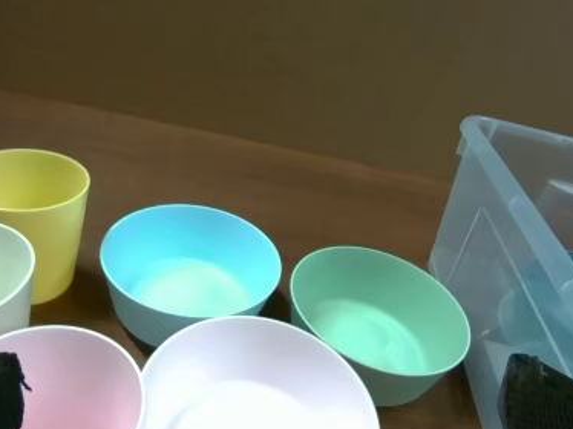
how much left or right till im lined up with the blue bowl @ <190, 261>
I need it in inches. Left: 2 in.
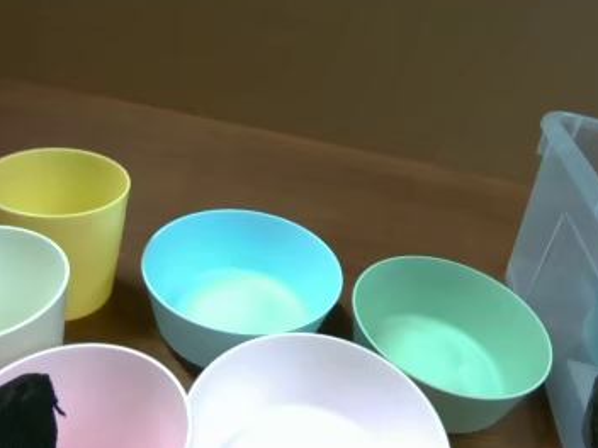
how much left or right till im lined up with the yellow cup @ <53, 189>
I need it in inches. Left: 6 in.
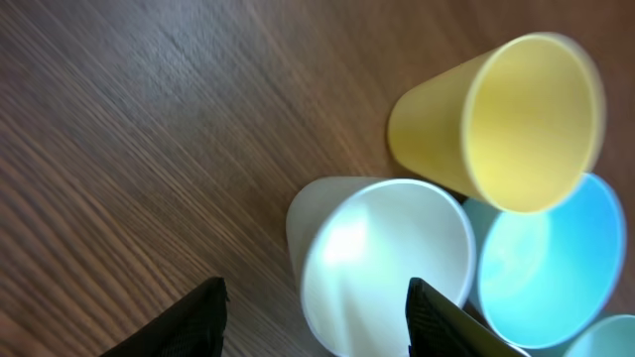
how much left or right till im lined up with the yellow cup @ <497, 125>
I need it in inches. Right: 4 in.
